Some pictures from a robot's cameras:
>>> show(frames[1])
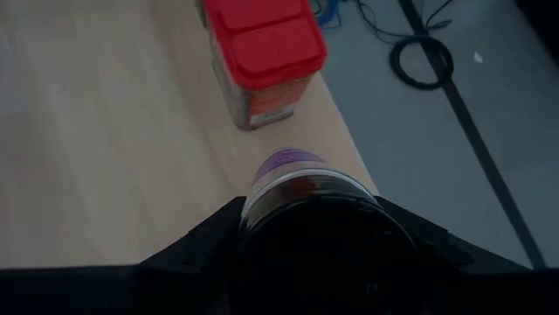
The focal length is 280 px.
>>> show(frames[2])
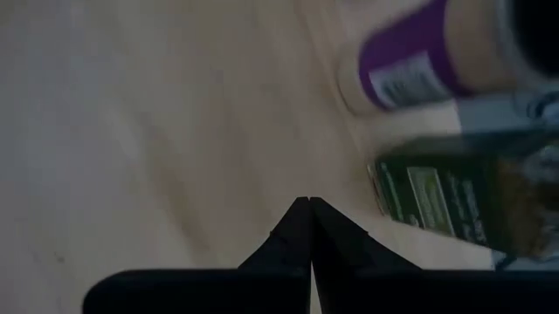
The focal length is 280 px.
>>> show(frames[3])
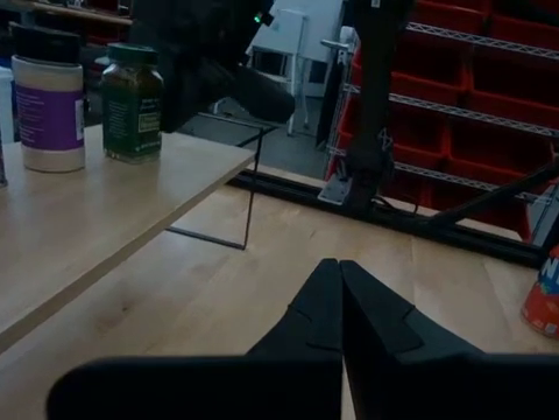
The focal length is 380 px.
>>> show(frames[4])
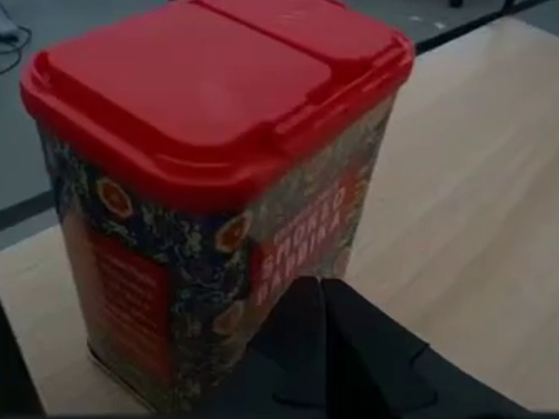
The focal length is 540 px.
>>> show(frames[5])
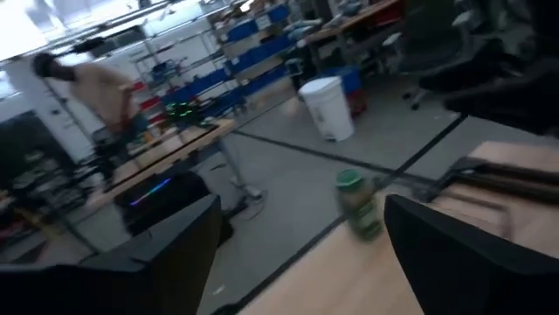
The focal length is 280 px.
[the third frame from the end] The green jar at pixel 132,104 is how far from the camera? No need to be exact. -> 14in
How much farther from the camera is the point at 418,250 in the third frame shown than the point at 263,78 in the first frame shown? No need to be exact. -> 21in
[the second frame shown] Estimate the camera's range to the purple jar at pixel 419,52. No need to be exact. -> 4in
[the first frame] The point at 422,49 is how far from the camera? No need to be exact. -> 53in
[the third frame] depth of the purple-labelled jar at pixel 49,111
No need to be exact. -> 13in
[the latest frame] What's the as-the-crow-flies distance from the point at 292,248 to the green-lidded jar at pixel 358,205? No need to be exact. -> 62in
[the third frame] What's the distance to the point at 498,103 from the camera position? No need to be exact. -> 72in
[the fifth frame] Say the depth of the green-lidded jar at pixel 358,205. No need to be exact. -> 15in
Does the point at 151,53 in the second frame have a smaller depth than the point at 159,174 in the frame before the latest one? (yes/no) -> no
